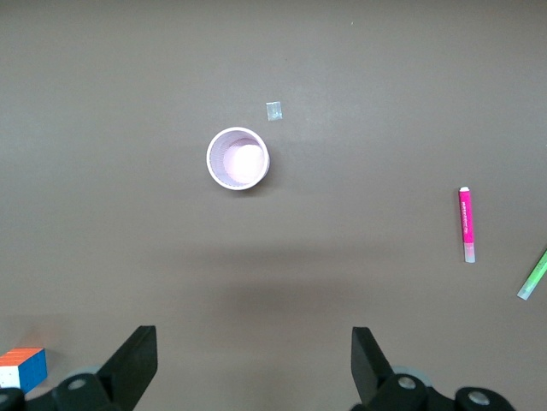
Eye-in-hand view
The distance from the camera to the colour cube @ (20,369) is 57.2 cm.
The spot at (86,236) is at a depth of 59.6 cm.
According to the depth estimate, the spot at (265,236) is 58.7 cm from the camera.
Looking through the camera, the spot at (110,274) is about 60.3 cm away.
